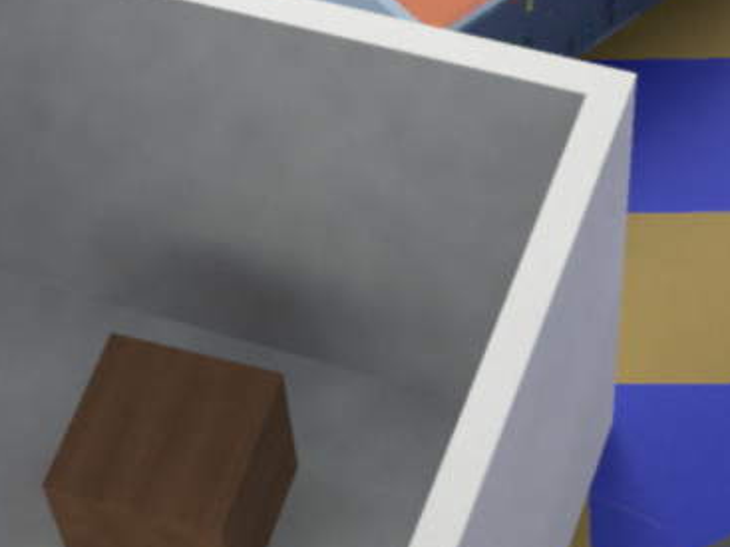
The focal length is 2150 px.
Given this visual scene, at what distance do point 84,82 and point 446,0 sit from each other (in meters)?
0.11

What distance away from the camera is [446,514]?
337mm

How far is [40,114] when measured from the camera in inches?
17.80

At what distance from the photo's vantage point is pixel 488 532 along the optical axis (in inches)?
14.12

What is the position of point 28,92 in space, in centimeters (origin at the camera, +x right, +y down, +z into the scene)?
(-7.0, -3.8, 44.7)

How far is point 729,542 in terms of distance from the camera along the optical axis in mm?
461

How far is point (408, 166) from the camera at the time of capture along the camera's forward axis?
1.380 ft

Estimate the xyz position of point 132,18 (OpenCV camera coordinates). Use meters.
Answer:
(-0.045, -0.049, 0.414)

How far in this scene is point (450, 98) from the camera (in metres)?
0.40

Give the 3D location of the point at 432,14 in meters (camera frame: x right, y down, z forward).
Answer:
(0.016, -0.061, 0.505)

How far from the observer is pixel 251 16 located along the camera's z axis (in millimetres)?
400

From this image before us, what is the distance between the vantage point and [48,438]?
0.49 meters

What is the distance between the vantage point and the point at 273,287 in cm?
47.5
